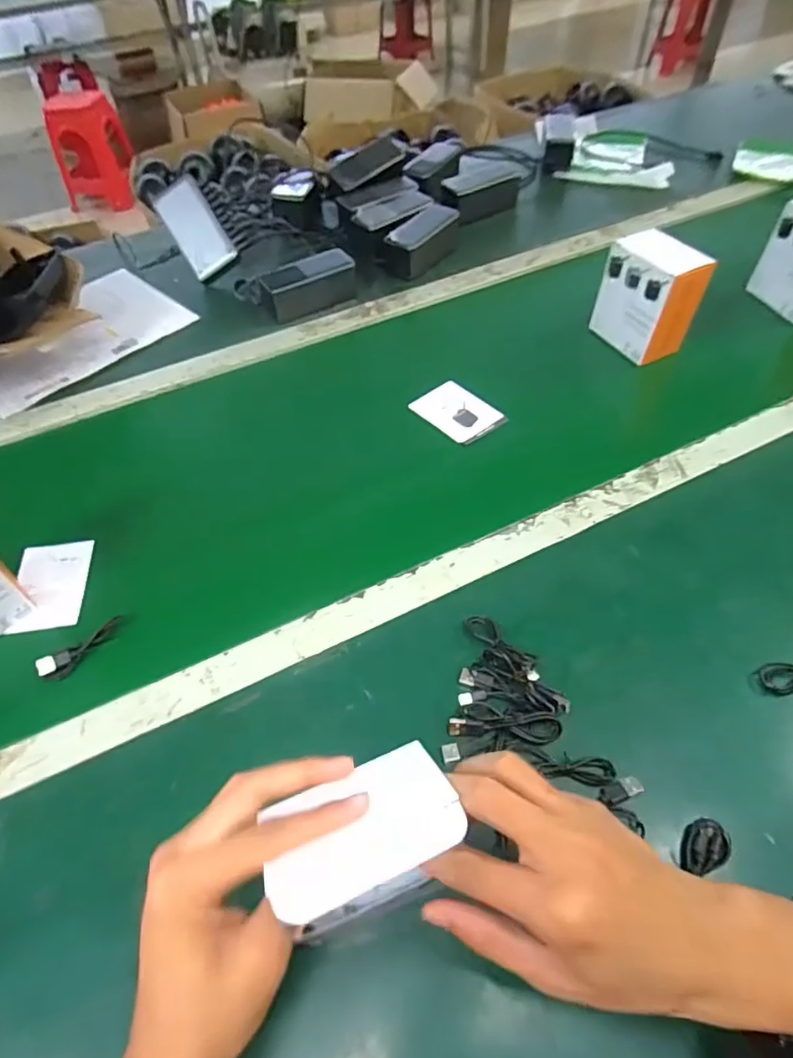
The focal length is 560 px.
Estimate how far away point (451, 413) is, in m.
0.660
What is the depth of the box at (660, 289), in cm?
67.8
